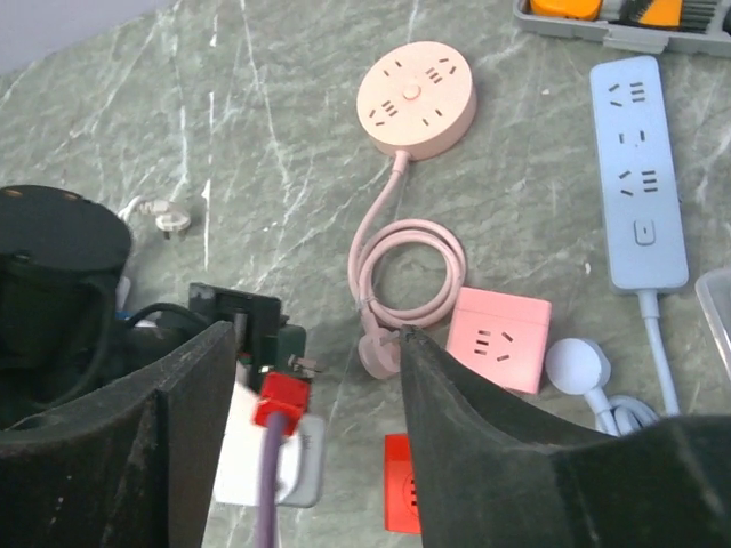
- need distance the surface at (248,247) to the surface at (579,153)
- Just about 300mm.
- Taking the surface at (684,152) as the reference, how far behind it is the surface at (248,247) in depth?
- 107mm.
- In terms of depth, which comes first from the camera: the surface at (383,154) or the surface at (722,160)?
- That's the surface at (722,160).
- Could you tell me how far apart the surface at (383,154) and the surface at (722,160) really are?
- They're about 254mm apart.
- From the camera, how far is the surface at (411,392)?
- That's 119mm.
